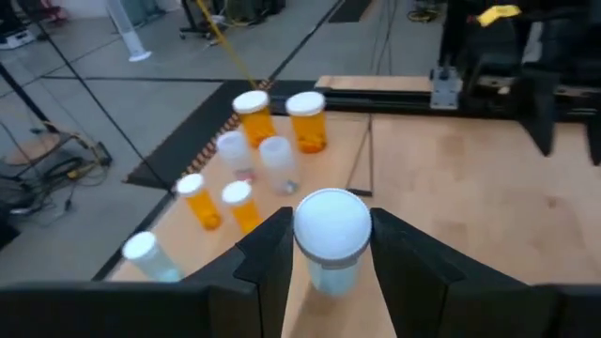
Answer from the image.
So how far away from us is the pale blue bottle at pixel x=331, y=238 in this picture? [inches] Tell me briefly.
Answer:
The distance between the lens and the pale blue bottle at pixel x=331, y=238 is 4.0 in.
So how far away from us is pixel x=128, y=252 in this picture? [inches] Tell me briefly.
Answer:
The distance between the lens and pixel x=128, y=252 is 9.5 in.
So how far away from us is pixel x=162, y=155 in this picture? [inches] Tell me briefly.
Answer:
The distance between the lens and pixel x=162, y=155 is 87.2 in.
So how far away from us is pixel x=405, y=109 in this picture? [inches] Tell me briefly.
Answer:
The distance between the lens and pixel x=405, y=109 is 26.4 in.
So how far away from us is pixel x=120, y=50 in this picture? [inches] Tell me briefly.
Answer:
The distance between the lens and pixel x=120, y=50 is 169.8 in.
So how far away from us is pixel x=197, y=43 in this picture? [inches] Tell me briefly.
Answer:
The distance between the lens and pixel x=197, y=43 is 158.4 in.
